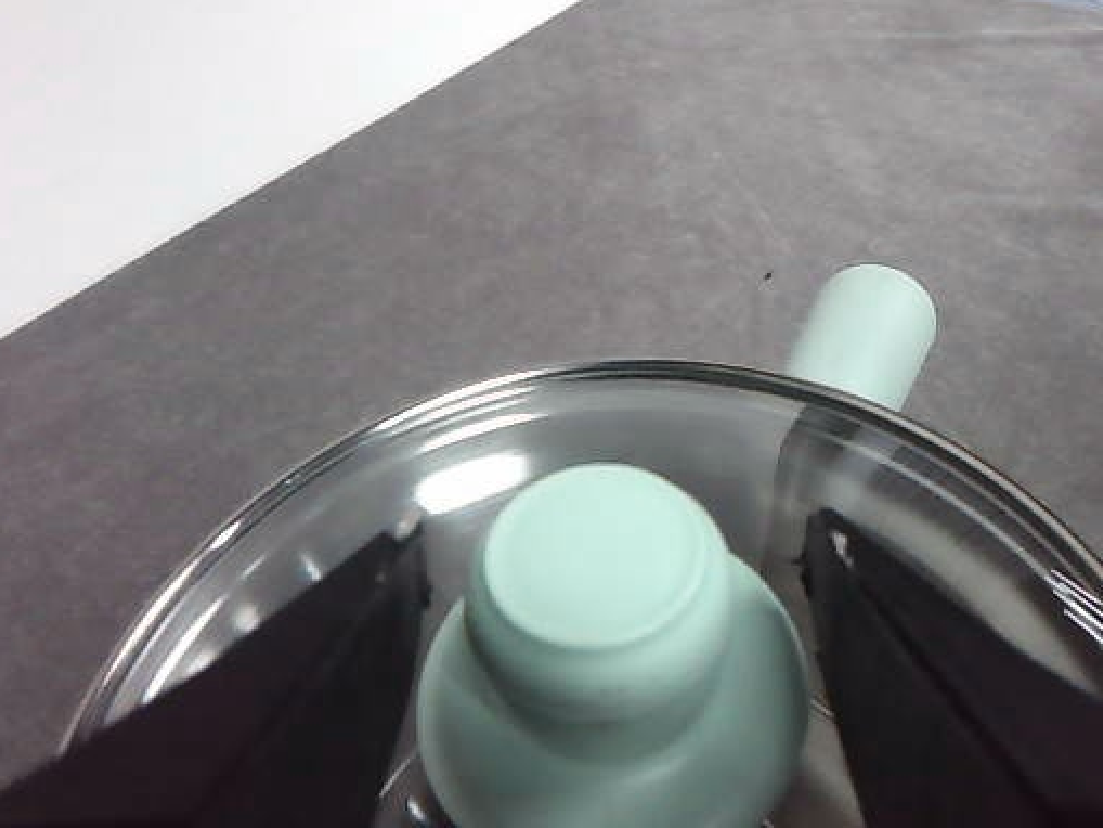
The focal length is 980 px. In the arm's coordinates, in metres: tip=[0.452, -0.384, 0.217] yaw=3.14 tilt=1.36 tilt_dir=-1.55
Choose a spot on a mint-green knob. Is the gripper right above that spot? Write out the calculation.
Mint-green knob: pixel (612, 621)
Going straight down, the gripper lands at: (624, 545)
Gap right in the image ≈ -0.001 m
Gap up in the image ≈ -0.015 m
Image right, in the arm's axes = (cos(yaw), sin(yaw)) = (cos(3.14), sin(3.14)) = (-1.000, 0.002)
Image up, in the arm's axes = (-sin(yaw), cos(yaw)) = (-0.002, -1.000)
Move = gap right × image right + gap up × image up = -0.001 × (-1.000, 0.002) + (-0.015) × (-0.002, -1.000) = (0.001, 0.015) m
Target = tip + move = (0.452, -0.384) + (0.001, 0.015) = (0.453, -0.369) m
Length of the move = √(0.001² + 0.015²) = 0.015 m
Lined up (within 0.02 m)? 0.015 < 0.02, so yes
